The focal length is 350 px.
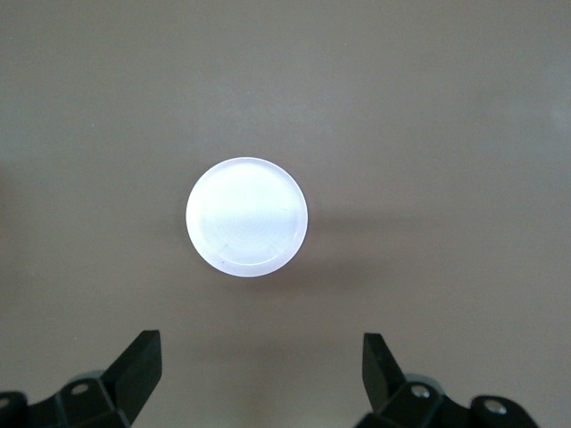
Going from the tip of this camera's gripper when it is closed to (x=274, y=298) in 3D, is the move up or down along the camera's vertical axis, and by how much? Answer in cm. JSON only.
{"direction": "down", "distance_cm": 7.5}

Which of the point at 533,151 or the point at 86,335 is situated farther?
the point at 86,335

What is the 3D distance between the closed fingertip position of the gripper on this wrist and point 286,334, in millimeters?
432

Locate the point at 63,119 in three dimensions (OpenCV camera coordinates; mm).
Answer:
(-336, -143, 513)

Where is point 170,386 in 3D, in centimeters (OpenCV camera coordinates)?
(-20.0, 29.2, 58.5)

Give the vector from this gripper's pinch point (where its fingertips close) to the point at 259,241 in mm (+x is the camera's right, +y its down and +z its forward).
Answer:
(-34, -19, 378)

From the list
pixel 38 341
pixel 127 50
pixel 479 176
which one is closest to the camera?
pixel 127 50

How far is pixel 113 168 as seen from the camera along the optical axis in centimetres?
52.6

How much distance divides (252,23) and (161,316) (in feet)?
1.56

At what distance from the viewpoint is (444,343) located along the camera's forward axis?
22.77 inches

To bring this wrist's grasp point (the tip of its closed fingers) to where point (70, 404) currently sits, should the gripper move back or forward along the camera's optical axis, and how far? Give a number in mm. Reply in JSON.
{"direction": "back", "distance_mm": 65}

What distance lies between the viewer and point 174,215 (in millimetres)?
538

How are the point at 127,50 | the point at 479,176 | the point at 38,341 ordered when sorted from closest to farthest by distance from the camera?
1. the point at 127,50
2. the point at 479,176
3. the point at 38,341

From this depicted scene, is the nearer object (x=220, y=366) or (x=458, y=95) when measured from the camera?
(x=458, y=95)

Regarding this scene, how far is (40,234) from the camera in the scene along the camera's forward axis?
54.0 cm

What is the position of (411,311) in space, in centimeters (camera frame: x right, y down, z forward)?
(20.5, 15.9, 56.9)

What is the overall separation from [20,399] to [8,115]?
0.55 metres

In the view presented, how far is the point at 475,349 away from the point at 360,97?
18.09 inches

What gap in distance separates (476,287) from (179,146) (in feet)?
1.73

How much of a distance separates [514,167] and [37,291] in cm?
78.4

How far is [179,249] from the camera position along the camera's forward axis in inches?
21.55

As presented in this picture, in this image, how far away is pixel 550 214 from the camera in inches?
21.49

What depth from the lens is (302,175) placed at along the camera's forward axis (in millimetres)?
531

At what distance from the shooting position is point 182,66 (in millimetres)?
504

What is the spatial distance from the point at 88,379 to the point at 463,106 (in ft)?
1.86

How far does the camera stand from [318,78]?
1.668ft

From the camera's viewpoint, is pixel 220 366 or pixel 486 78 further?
pixel 220 366
